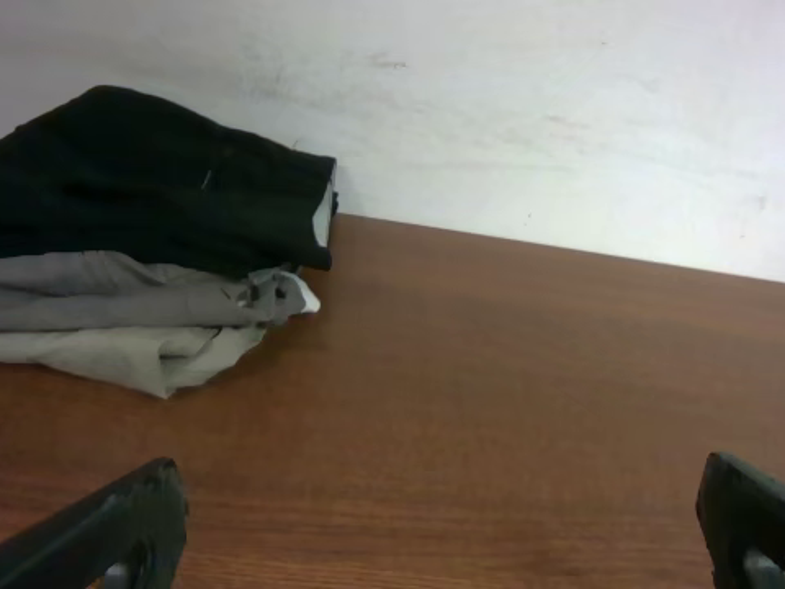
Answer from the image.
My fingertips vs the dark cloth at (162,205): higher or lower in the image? lower
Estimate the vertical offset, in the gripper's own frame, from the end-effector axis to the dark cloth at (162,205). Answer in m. down by 0.03 m
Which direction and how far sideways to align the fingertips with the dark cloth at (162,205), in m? left by 0.19 m
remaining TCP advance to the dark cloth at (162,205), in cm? 27 cm
